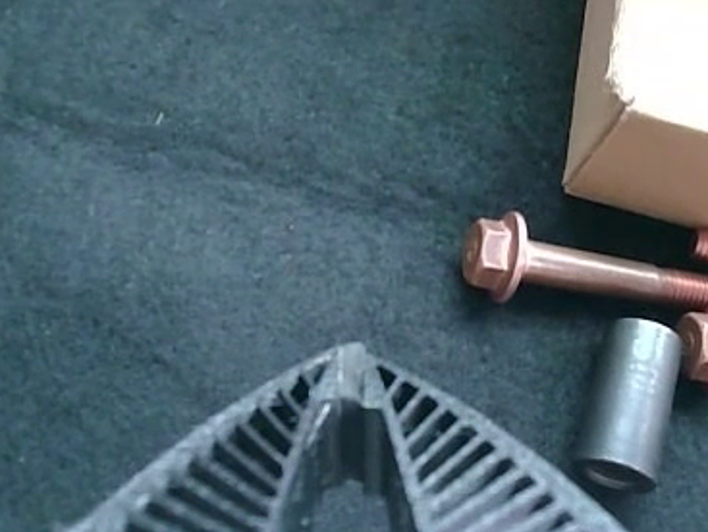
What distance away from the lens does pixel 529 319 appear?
0.638ft

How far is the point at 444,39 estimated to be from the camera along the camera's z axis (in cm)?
22.5

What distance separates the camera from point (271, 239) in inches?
7.57

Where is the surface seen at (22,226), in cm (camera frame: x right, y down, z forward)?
(-6.7, -0.8, 18.5)

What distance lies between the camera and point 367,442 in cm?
11.9

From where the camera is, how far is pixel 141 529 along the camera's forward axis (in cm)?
9.6

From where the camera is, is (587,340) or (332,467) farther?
(587,340)

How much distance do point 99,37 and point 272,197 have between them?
0.056 m

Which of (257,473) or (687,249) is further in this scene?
(687,249)

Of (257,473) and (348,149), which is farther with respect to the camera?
(348,149)

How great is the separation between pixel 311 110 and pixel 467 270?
55 mm

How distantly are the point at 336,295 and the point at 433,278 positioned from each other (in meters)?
0.022

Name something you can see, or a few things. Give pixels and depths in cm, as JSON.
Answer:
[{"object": "lone sleeve", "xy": [627, 403], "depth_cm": 17.3}]

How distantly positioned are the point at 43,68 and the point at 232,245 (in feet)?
0.195

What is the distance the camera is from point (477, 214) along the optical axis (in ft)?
0.669

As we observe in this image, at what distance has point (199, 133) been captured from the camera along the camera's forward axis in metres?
0.201

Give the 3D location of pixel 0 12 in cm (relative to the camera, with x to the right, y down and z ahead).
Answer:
(-8.0, -5.8, 20.6)

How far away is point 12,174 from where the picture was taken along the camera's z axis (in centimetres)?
18.9
